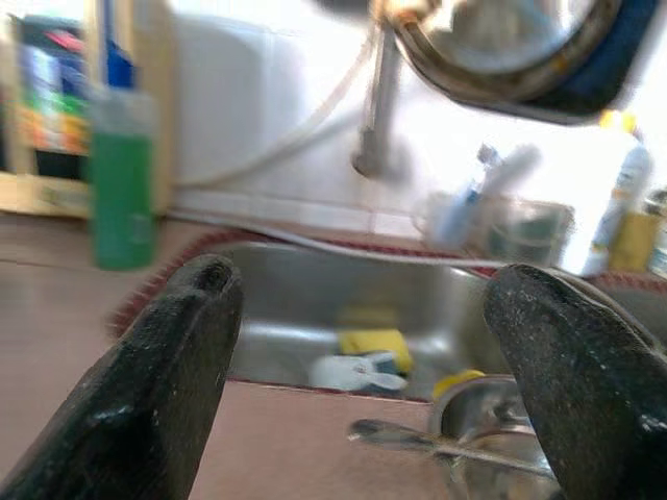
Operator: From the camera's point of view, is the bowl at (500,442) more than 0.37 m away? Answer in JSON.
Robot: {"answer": false}
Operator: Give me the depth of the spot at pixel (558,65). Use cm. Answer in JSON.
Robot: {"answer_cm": 54.1}
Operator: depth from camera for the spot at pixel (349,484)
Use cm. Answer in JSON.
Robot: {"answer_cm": 21.8}
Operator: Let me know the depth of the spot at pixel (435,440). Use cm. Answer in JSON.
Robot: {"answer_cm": 21.4}
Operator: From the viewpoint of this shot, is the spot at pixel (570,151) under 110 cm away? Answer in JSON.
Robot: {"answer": true}
